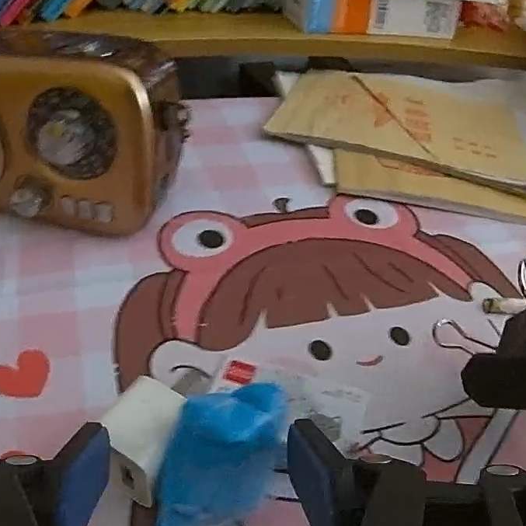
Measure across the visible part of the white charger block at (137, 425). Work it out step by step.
Real span ≈ 3.5 cm
Edges: (119, 480), (153, 379)
Span in pixels = √((153 − 119)² + (480 − 379)²) = 107 px
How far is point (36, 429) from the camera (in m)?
0.200
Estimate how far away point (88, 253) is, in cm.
27.4
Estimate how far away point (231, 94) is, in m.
0.437
